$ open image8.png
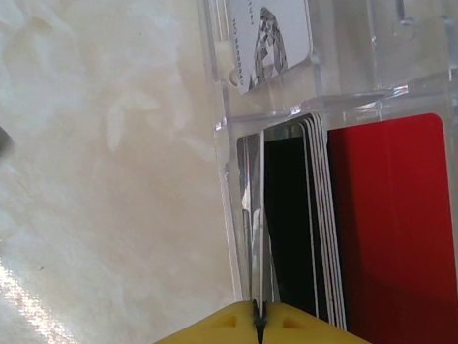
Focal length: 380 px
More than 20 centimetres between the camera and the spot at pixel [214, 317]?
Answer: no
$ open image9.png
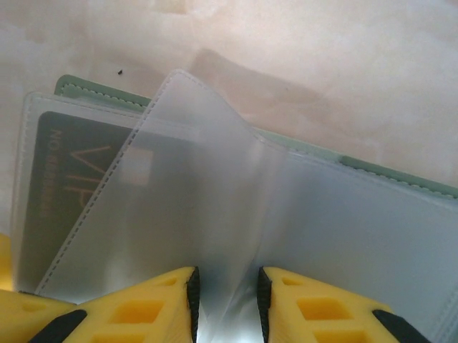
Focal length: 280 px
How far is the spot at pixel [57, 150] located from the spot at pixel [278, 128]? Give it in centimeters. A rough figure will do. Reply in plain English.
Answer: The vector from the spot at pixel [57, 150] to the spot at pixel [278, 128] has a length of 8 centimetres.
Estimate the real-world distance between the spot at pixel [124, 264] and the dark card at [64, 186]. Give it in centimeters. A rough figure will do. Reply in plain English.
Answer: The Euclidean distance from the spot at pixel [124, 264] to the dark card at [64, 186] measures 4 centimetres.
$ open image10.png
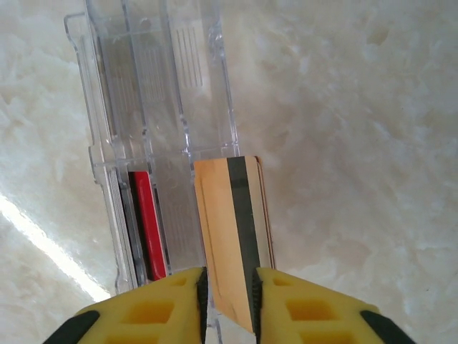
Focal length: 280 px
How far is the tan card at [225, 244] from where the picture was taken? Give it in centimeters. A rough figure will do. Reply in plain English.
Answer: Looking through the camera, the tan card at [225, 244] is about 14 centimetres away.
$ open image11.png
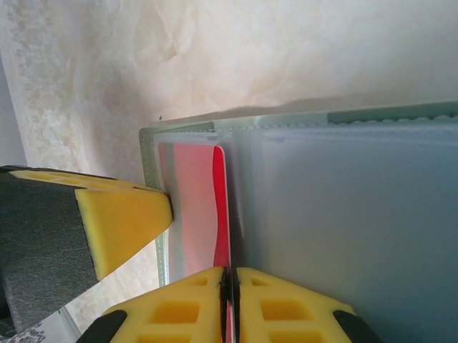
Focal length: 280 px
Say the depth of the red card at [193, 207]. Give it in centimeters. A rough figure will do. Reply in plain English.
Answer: Along the camera's viewing axis, the red card at [193, 207] is 11 centimetres out.
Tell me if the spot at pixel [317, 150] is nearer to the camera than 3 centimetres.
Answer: no
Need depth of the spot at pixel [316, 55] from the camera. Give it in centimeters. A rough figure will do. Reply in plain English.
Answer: The range from the camera to the spot at pixel [316, 55] is 7 centimetres.
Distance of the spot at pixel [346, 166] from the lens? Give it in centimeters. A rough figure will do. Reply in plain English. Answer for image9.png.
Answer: The spot at pixel [346, 166] is at a depth of 8 centimetres.
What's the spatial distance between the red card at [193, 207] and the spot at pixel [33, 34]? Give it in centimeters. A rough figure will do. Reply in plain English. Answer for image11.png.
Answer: Measured in 3D, the distance from the red card at [193, 207] to the spot at pixel [33, 34] is 27 centimetres.
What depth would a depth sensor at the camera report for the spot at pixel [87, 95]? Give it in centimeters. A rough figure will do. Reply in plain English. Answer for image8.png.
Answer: The range from the camera to the spot at pixel [87, 95] is 15 centimetres.
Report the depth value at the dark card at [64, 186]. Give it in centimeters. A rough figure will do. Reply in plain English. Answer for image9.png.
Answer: From the lens, the dark card at [64, 186] is about 10 centimetres away.
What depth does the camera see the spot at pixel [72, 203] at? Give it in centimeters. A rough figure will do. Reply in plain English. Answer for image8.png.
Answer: The depth of the spot at pixel [72, 203] is 15 centimetres.
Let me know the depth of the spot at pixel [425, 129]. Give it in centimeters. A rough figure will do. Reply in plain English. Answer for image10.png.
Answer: The camera is separated from the spot at pixel [425, 129] by 23 centimetres.
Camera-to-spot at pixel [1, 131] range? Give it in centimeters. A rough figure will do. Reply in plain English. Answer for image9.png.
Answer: The spot at pixel [1, 131] appears at a camera distance of 11 centimetres.
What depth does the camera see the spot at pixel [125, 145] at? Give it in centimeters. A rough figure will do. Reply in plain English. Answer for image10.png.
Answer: Relative to the camera, the spot at pixel [125, 145] sits at a depth of 22 centimetres.
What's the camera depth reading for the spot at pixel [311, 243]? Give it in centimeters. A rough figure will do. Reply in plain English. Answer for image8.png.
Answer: Judging by eye, the spot at pixel [311, 243] is 10 centimetres from the camera.
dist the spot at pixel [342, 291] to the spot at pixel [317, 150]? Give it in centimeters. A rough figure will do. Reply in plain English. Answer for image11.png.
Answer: From the spot at pixel [342, 291] to the spot at pixel [317, 150] it is 3 centimetres.
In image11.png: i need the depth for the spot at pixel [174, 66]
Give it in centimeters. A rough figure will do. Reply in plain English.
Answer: Along the camera's viewing axis, the spot at pixel [174, 66] is 11 centimetres out.
